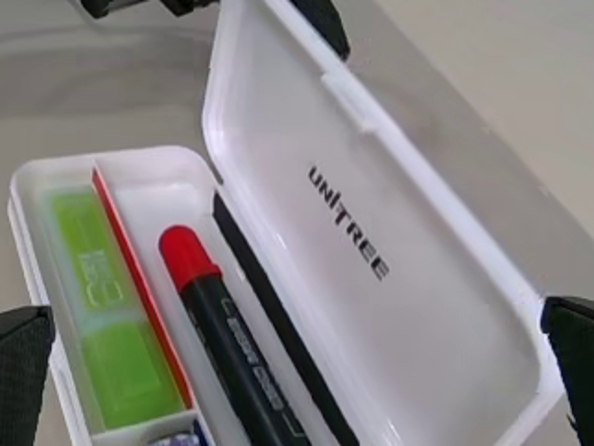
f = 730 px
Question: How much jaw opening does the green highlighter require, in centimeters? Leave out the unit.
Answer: 2.5

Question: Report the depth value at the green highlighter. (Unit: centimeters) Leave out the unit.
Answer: 25.6

